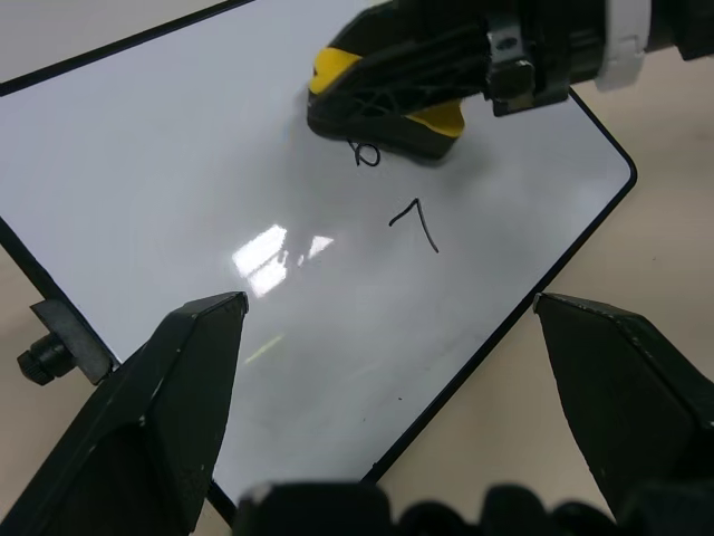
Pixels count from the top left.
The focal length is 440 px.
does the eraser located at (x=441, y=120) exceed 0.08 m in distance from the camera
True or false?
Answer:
True
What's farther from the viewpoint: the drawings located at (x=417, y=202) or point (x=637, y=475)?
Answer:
The drawings located at (x=417, y=202)
